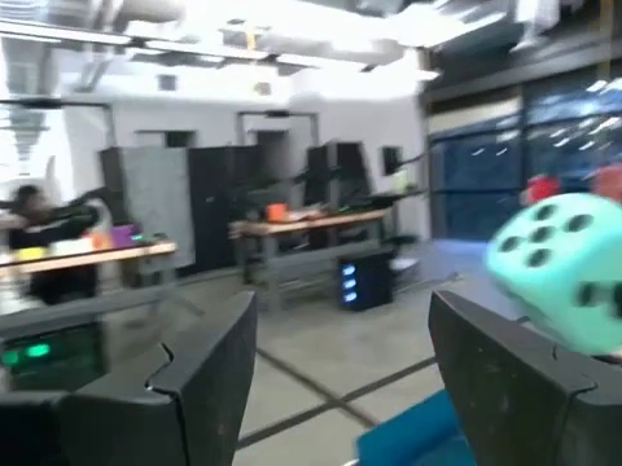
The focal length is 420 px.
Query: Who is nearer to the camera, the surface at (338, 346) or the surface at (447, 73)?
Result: surface at (338, 346)
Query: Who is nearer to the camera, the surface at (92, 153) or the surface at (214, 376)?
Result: surface at (214, 376)
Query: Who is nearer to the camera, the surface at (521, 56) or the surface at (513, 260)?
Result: surface at (513, 260)
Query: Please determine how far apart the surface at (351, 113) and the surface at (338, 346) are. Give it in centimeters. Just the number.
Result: 354
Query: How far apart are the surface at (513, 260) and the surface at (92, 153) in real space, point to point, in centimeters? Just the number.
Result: 512
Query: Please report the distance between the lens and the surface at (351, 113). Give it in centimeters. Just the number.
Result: 561
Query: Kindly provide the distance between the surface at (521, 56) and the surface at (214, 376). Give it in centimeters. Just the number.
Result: 567
